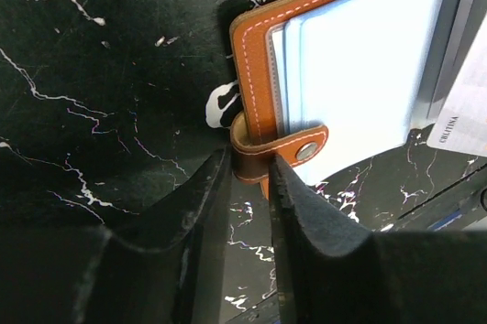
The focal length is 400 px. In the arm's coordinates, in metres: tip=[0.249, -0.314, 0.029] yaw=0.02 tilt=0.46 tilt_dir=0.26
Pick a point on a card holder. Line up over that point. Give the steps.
Card holder: at (257, 131)
Spot straight below the gripper: (247, 155)
Error right in the image ≈ 0.004 m
Error up in the image ≈ 0.010 m
Image right, in the arm's axes = (cos(yaw), sin(yaw)) = (cos(0.02), sin(0.02)) = (1.000, 0.020)
Image up, in the arm's axes = (-sin(yaw), cos(yaw)) = (-0.020, 1.000)
Move = error right * image right + error up * image up = 0.004 * (1.000, 0.020) + 0.010 * (-0.020, 1.000) = (0.004, 0.010) m
New position = tip + move = (0.249, -0.314) + (0.004, 0.010) = (0.253, -0.304) m
Length of the move = sqrt(0.004^2 + 0.010^2) = 0.011 m
Already lined up (within 0.02 m)? 0.011 < 0.02, so yes
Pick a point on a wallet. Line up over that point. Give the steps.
Wallet: at (348, 49)
Spot straight below the gripper: (247, 155)
Error right in the image ≈ 0.038 m
Error up in the image ≈ 0.037 m
Image right, in the arm's axes = (cos(yaw), sin(yaw)) = (cos(0.02), sin(0.02)) = (1.000, 0.020)
Image up, in the arm's axes = (-sin(yaw), cos(yaw)) = (-0.020, 1.000)
Move = error right * image right + error up * image up = 0.038 * (1.000, 0.020) + 0.037 * (-0.020, 1.000) = (0.037, 0.038) m
New position = tip + move = (0.249, -0.314) + (0.037, 0.038) = (0.286, -0.276) m
Length of the move = sqrt(0.037^2 + 0.038^2) = 0.053 m
Already lined up (within 0.02 m)? 0.053 >= 0.02, so no
